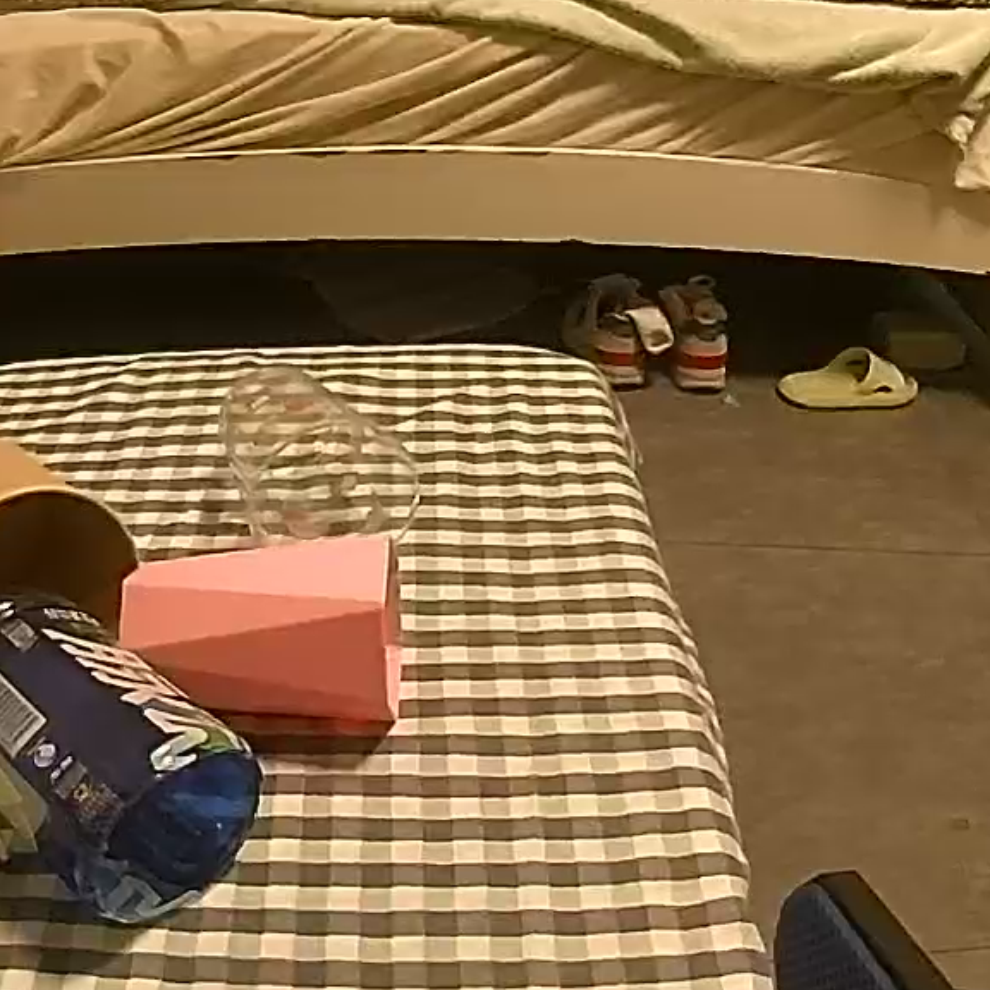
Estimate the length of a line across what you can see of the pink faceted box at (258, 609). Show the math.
Real span: about 5.8 cm
Endpoints: (254, 548), (265, 714)
Apparent span = sqrt((265 - 254)^2 + (714 - 548)^2) = 166 px
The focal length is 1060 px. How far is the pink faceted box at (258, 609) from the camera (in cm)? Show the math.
Depth = focal length * real span / apparent span = 1060 * 5.8 / 166 = 37.0 cm
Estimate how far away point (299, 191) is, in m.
1.421
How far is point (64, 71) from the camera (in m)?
1.366
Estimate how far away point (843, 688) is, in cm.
106.5
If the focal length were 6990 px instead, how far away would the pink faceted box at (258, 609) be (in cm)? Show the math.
Depth = focal length * real span / apparent span = 6990 * 5.8 / 166 = 244.2 cm
